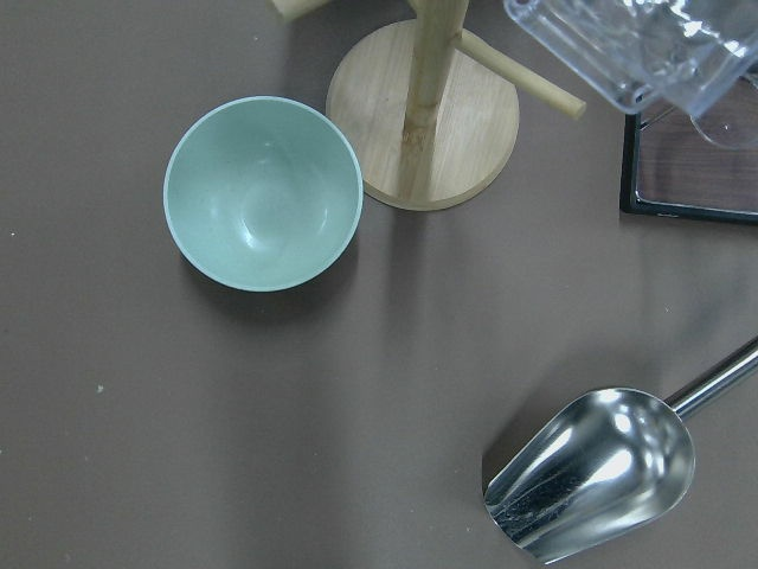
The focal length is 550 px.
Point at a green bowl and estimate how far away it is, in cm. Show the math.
Pixel: (264, 184)
Opposite edges: (164, 193), (361, 193)
Size in the image = 361 - 164 = 197 px
Actual size ≈ 13.4 cm
Depth = focal length × actual size / size in the image = 550 × 13.4 / 197 = 37.4 cm
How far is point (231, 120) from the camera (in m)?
0.383
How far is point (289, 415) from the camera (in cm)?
41.3
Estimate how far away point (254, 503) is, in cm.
40.7
